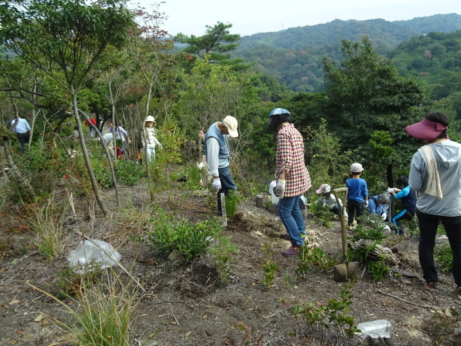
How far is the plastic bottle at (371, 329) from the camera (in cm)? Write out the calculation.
Endpoints: (356, 328), (391, 328)
Real size ≈ 24.4 cm
Apparent size = 391 - 356 = 35 px
Focal length ≈ 330 px
Depth = focal length · real size / apparent size = 330 · 24.4 / 35 = 230.1 cm
